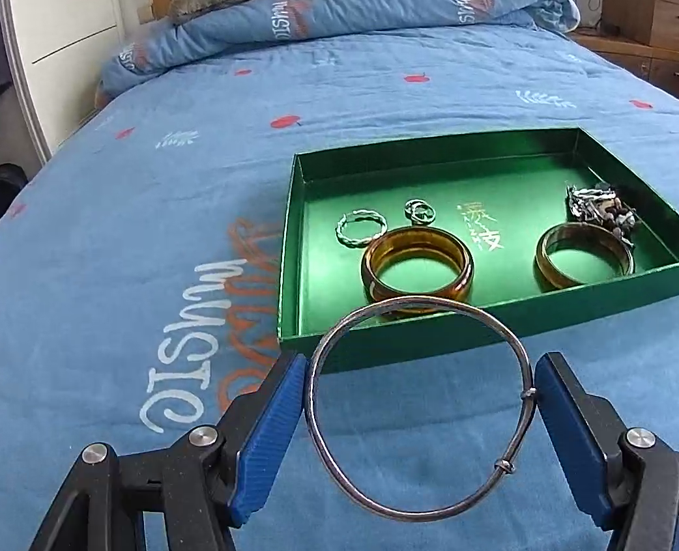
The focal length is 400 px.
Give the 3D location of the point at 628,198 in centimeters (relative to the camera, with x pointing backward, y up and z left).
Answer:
(-28.7, 6.7, -25.6)

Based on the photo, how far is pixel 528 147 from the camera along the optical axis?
36.3cm

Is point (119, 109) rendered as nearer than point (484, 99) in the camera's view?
No

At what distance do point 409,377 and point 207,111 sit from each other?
24.30 inches

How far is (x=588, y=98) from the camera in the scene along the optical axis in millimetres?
504

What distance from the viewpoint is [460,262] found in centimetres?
26.6

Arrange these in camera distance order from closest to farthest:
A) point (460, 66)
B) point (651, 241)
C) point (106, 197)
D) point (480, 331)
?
point (480, 331) < point (651, 241) < point (106, 197) < point (460, 66)

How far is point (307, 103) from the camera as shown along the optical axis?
1.914 feet

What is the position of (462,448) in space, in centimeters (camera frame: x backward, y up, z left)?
(-18.2, -8.8, -5.8)

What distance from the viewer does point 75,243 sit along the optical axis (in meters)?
0.407

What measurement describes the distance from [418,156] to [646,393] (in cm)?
28.9

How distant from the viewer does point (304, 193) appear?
37.2 cm

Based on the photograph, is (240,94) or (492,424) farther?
(240,94)

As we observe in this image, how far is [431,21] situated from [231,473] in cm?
122.6

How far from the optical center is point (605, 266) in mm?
246

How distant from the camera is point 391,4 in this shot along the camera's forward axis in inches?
37.80

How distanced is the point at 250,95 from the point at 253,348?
0.574 metres

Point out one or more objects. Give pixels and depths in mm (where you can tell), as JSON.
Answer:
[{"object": "green tray", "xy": [661, 277], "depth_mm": 196}, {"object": "thin silver bangle", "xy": [421, 402]}, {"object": "twisted silver ring", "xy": [361, 226]}]
